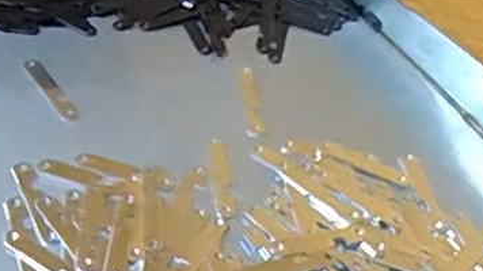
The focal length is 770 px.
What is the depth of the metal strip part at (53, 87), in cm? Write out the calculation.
Edges: (28, 60), (74, 121)
Physical size ≈ 4.5 cm
Apparent size = √((74 - 28)² + (121 - 60)²) = 76 px
Distance = focal length · physical size / apparent size = 770 · 4.5 / 76 = 45.6 cm
